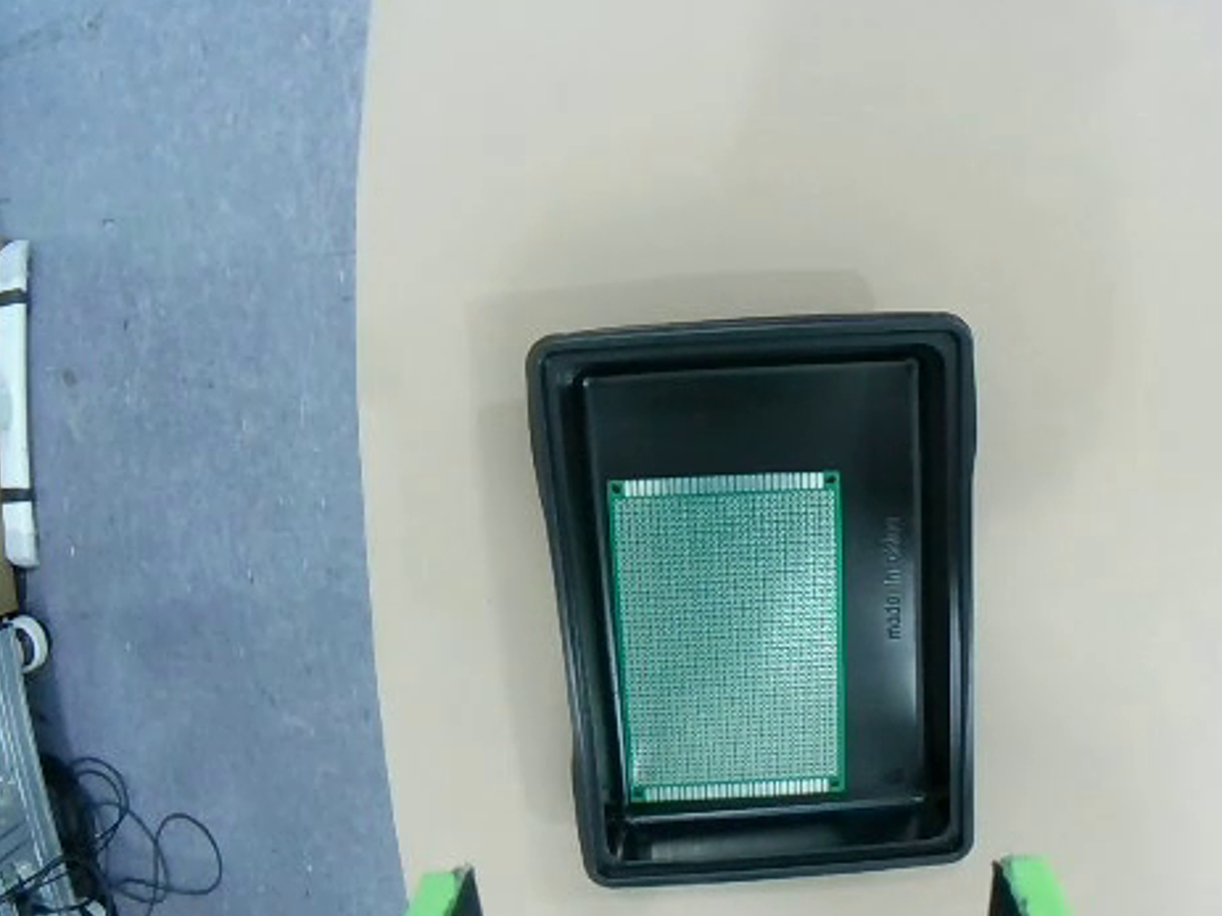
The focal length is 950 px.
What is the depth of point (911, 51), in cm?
29.1
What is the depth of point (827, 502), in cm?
32.1
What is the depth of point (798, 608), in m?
0.330
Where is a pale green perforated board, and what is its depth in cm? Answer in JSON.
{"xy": [727, 563], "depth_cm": 32.5}
